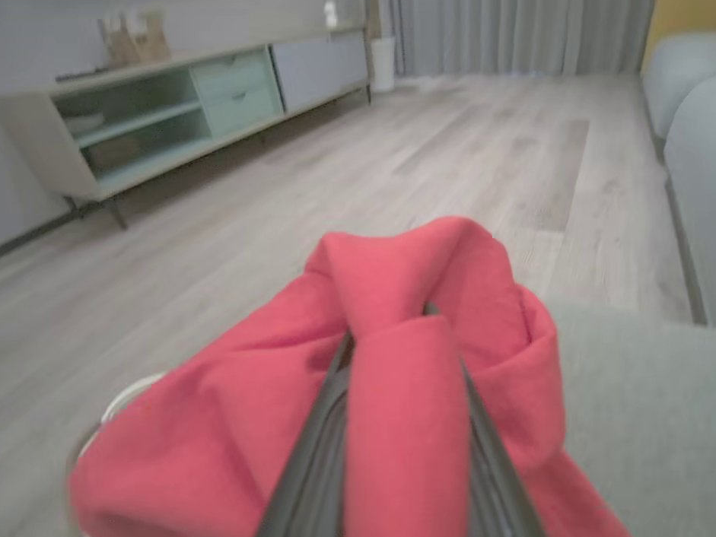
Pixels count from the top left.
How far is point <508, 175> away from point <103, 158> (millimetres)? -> 1638
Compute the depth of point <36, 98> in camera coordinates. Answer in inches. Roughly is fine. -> 49
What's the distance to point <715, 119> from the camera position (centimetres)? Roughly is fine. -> 78
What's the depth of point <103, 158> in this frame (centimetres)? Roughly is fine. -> 161
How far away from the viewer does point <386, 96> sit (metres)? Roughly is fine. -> 2.91
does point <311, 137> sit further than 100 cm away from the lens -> yes
